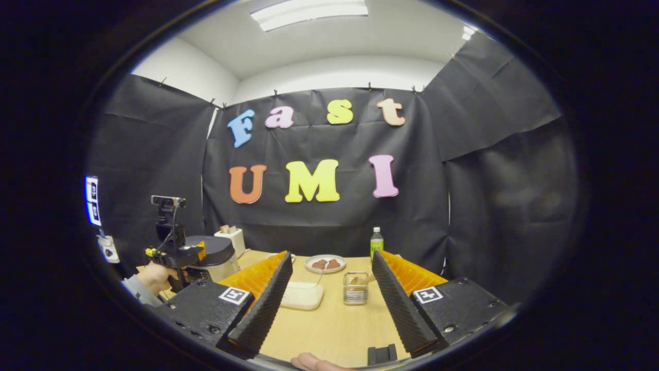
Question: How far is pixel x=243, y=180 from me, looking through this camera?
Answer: 110cm.

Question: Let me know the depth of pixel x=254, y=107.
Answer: 119cm.

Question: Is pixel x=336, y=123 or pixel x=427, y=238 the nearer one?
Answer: Pixel x=427, y=238.

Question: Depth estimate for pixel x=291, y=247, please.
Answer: 102cm.

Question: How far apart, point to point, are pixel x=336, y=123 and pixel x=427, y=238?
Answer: 114cm.

